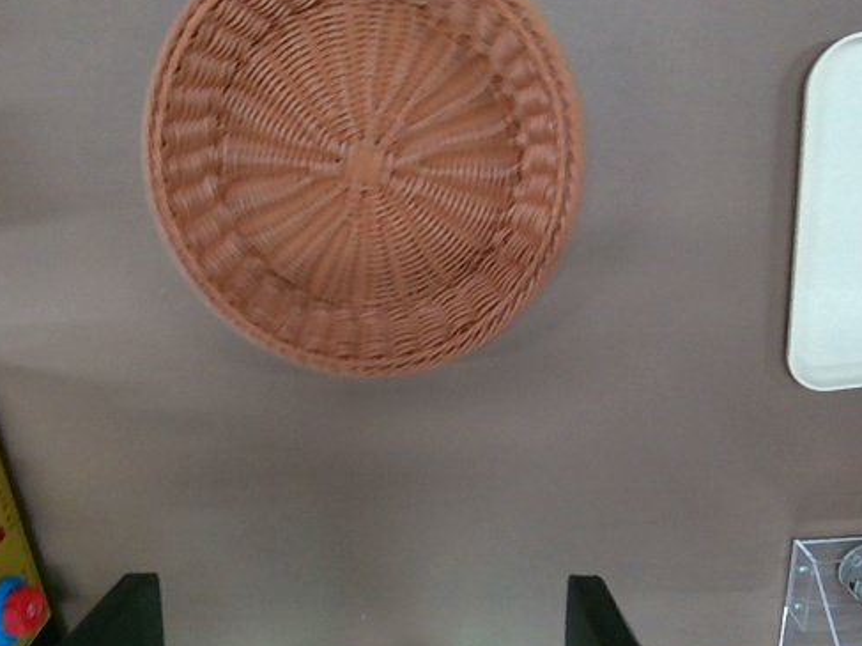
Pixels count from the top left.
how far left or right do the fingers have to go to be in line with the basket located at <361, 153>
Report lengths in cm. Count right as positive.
-2.8

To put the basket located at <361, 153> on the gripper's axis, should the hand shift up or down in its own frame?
up

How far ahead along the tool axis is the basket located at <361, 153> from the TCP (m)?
0.359

